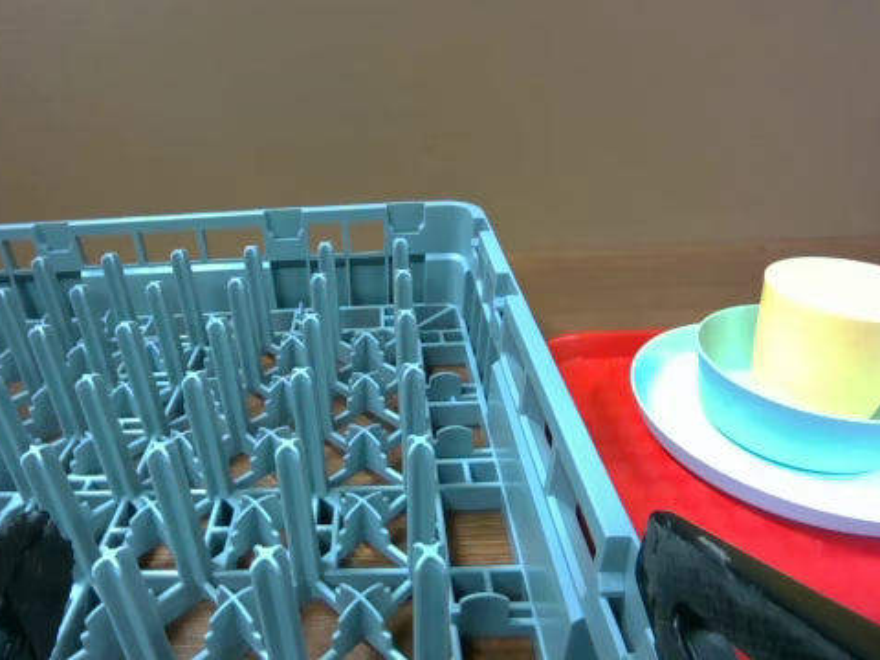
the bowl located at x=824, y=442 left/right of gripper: Right
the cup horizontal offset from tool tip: 24.6 centimeters right
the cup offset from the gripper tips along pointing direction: 19.6 centimeters
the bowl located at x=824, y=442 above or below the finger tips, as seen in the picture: Above
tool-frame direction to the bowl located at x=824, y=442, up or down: Down
